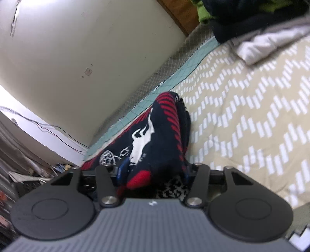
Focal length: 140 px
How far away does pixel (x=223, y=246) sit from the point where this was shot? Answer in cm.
3.4 centimeters
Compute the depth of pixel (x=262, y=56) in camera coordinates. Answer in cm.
11.9 centimeters
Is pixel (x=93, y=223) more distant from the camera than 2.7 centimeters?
yes
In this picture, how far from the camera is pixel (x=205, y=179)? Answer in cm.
7.6 centimeters
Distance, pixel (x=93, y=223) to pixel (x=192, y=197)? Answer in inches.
1.8 inches
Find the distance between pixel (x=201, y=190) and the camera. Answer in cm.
6.6 centimeters
